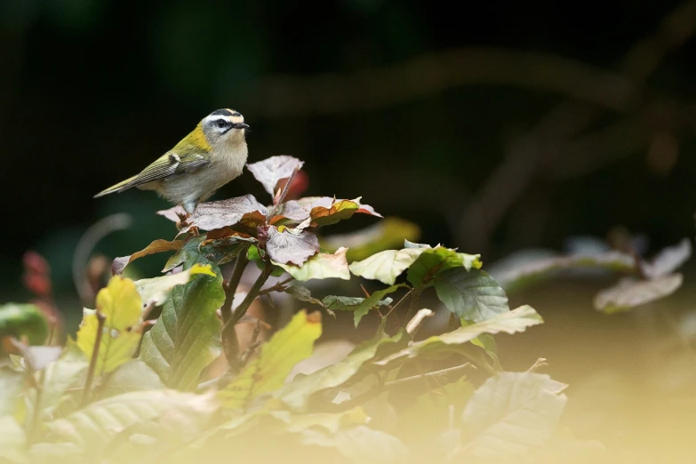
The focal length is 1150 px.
1. Let me know the depth of the twig seen at column 396, row 384. In m, please. Roughly is fine. Reply in plain English.
The range from the camera to the twig seen at column 396, row 384 is 0.60 meters.
2. What's the span of the pale green leaf seen at column 130, row 415 along its longest direction? In m, please. Roughly is fine. Reply in plain English.
Physically, the pale green leaf seen at column 130, row 415 is about 0.07 meters in length.
3. What is the distance between the camera and the reddish leaf seen at column 323, row 210? In m, please. Roughly is fine. Reply in plain English.
The camera is separated from the reddish leaf seen at column 323, row 210 by 0.61 meters.
4. Is it the pale green leaf seen at column 130, row 415 or the plant stem seen at column 237, row 316 that's closer to the camera? Reply in plain English.
Of the pale green leaf seen at column 130, row 415 and the plant stem seen at column 237, row 316, the one in front from the camera's view is the pale green leaf.
